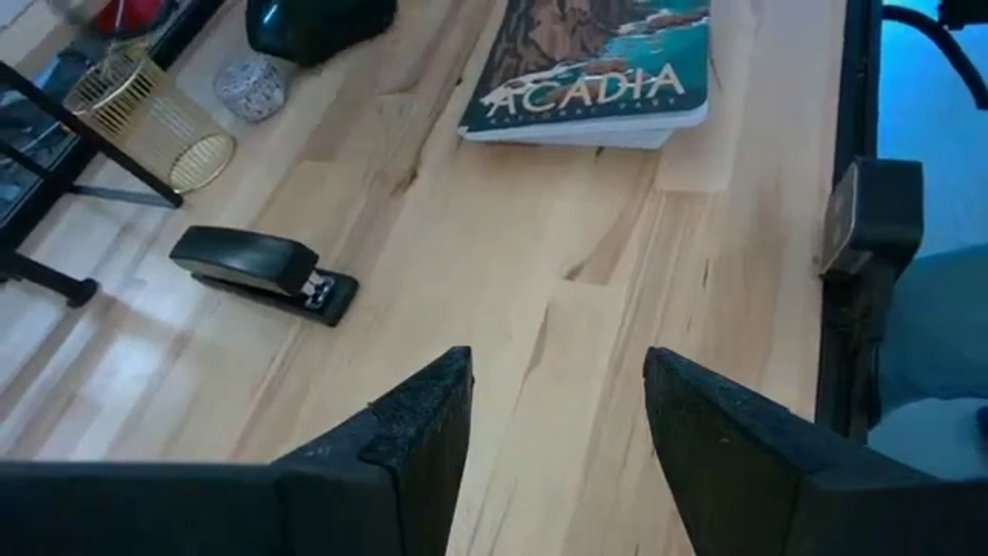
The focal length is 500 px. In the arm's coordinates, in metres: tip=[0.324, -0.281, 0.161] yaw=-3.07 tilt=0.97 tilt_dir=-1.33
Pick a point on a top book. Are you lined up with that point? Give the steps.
Top book: pixel (595, 68)
Spot straight below the gripper: (600, 505)
Error right in the picture ~ 0.029 m
Error up in the picture ~ 0.258 m
Picture right, in the arm's axes = (cos(yaw), sin(yaw)) = (cos(-3.07), sin(-3.07)) = (-0.997, -0.072)
Picture up, in the arm's axes = (-sin(yaw), cos(yaw)) = (0.072, -0.997)
Move = error right * picture right + error up * picture up = 0.029 * (-0.997, -0.072) + 0.258 * (0.072, -0.997) = (-0.010, -0.259) m
New position = tip + move = (0.324, -0.281) + (-0.010, -0.259) = (0.314, -0.540) m
Length of the move = sqrt((-0.010)**2 + (-0.259)**2) = 0.259 m
Lined up (within 0.02 m)? 0.259 >= 0.02, so no
